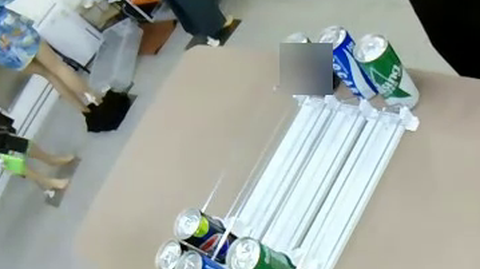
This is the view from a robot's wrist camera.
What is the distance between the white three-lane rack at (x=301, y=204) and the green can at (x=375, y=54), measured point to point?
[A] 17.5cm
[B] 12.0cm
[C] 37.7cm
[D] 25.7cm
[D] 25.7cm
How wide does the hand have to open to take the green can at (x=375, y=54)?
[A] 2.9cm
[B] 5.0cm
[B] 5.0cm
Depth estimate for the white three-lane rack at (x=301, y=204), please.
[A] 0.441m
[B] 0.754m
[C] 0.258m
[B] 0.754m
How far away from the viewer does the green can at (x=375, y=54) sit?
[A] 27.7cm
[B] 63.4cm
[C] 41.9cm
[B] 63.4cm
